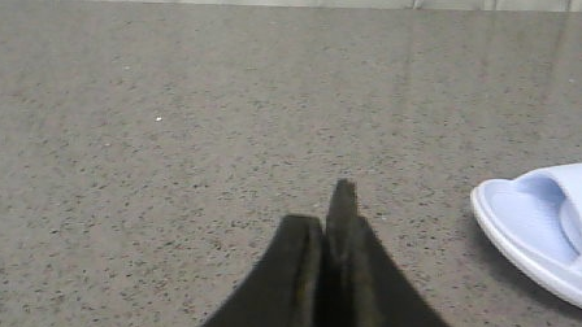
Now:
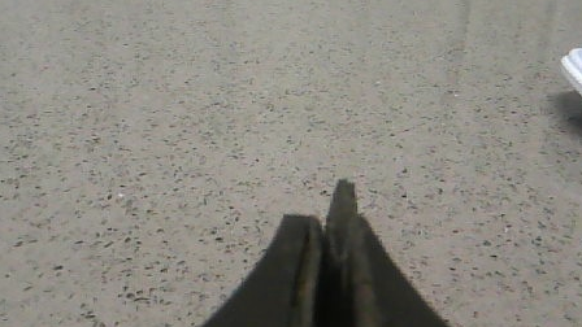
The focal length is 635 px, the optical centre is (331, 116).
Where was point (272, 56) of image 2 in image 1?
[218, 177]
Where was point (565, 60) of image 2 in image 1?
[473, 196]
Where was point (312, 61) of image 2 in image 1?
[255, 181]
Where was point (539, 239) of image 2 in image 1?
out of view
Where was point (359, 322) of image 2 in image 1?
on the gripper
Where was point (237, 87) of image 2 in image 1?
[186, 221]
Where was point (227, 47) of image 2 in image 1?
[177, 166]
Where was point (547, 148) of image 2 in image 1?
[458, 282]
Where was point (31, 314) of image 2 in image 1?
out of view
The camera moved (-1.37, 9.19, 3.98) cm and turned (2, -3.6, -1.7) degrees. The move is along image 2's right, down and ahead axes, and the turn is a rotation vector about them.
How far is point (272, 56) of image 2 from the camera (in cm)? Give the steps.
In image 1: (218, 177)
Lens distortion: small
With the camera's turn undone = (218, 177) rotated by (-2, 3.6, 1.7) degrees = (256, 196)
Parallax in y = 196 − 56 = 140 px
Pixels from centre = 196 − 116 = 80 px
Depth = (focal length × move down − pixels from centre × move ahead) / parallax = (635 × 9.19 − 80 × 3.98) / 140 = (5835.65 − 318.4) / 140 = 5517.25 / 140 = 39.4 cm
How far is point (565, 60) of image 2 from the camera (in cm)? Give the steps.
In image 1: (473, 196)
Lens distortion: small
With the camera's turn undone = (473, 196) rotated by (-2, 3.6, 1.7) degrees = (514, 225)
Parallax in y = 225 − 60 = 165 px
Pixels from centre = 225 − 116 = 109 px
Depth = (focal length × move down − pixels from centre × move ahead) / parallax = (635 × 9.19 − 109 × 3.98) / 165 = (5835.65 − 433.82) / 165 = 5401.83 / 165 = 32.7 cm
